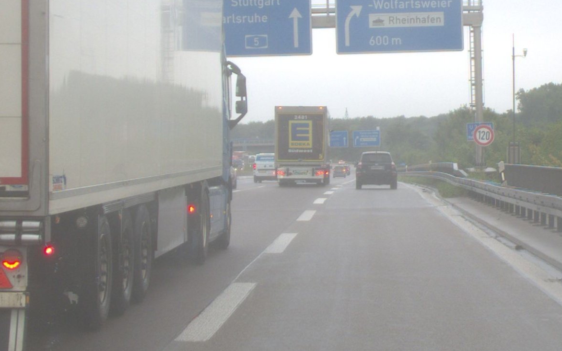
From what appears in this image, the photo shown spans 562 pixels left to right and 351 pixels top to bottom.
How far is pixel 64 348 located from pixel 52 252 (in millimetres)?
581

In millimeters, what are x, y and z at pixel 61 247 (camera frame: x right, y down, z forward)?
(-1323, 431, 9956)

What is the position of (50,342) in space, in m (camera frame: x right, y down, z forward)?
(-1.38, 0.99, 9.86)

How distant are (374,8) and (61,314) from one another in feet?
224

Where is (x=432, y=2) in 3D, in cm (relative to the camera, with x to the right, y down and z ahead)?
(712, -814, 7727)

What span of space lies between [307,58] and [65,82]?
68.1m

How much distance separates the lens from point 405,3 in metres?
77.3

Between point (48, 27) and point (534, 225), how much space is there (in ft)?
71.3

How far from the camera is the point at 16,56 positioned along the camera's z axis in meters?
9.86

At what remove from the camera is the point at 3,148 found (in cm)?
989

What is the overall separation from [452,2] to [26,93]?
66.3m

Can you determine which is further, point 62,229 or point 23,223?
point 62,229

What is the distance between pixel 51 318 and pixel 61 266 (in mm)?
320

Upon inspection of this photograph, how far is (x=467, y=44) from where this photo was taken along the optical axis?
77219 mm

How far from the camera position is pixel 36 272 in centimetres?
986

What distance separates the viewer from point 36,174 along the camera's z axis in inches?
398

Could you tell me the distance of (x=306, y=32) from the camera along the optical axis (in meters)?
77.7

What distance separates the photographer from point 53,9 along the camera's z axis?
9.90 metres

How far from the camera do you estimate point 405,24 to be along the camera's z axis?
3046 inches

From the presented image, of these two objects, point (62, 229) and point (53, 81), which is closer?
point (53, 81)
